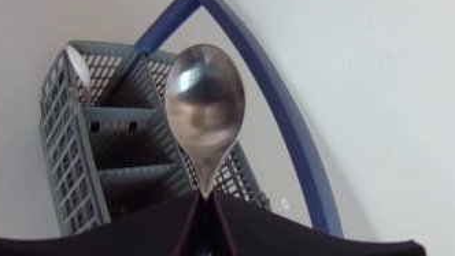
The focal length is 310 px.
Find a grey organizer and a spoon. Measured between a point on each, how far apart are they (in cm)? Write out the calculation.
Grey organizer: at (95, 121), depth ≈ 23.2 cm
Spoon: at (204, 103), depth ≈ 9.4 cm
Offset across the image ≈ 8.8 cm
Depth offset = 23.2 − 9.4 = 13.8 cm
Total distance = √(offset across the image² + depth offset²) = √(8.8² + 13.8²) = 16.4 cm
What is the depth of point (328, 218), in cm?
14.7
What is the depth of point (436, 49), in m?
0.523
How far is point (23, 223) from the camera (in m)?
0.231
